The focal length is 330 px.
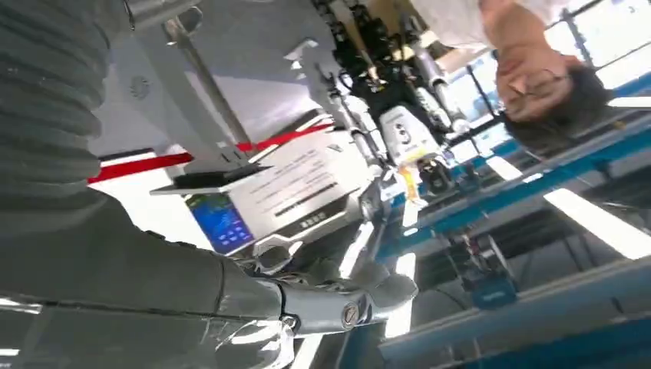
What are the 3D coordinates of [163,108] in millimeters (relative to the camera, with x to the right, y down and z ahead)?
(-645, -313, 1312)

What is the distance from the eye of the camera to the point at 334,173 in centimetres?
787.0

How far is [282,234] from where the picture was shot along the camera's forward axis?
27.546 ft

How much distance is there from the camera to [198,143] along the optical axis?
131.6 centimetres

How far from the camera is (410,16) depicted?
2.049m

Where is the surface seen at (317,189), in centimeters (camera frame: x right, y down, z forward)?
(-19.6, 6.1, 801.9)

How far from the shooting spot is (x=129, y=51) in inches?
51.22

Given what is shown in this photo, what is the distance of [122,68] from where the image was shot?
4.325 feet

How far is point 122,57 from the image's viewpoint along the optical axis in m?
1.313

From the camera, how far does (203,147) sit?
4.321ft

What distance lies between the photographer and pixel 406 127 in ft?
6.525
